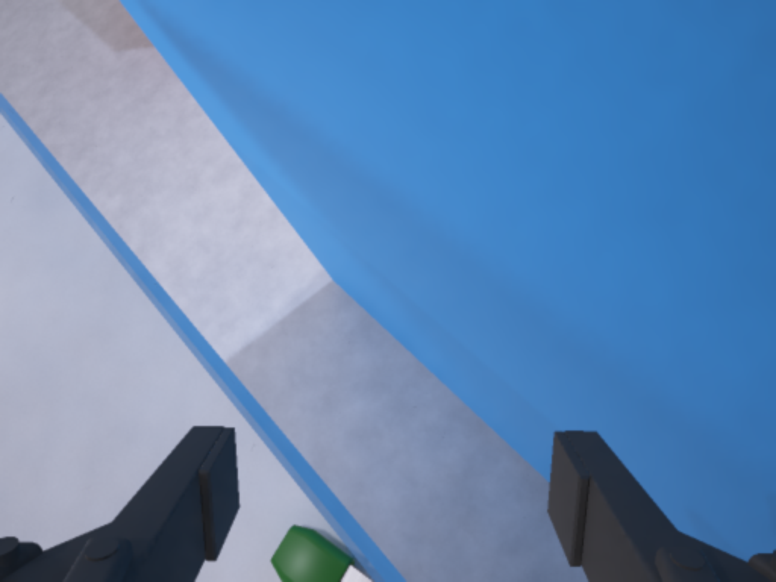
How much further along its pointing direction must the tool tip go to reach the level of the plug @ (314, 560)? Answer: about 2.7 cm
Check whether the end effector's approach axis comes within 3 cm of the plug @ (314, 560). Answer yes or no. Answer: no
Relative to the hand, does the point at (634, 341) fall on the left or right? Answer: right
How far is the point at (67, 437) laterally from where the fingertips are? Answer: 12.2 cm left
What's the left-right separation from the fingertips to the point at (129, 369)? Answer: 10.2 cm left
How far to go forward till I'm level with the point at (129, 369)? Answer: about 8.8 cm
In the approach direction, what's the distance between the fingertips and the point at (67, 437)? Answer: about 7.6 cm
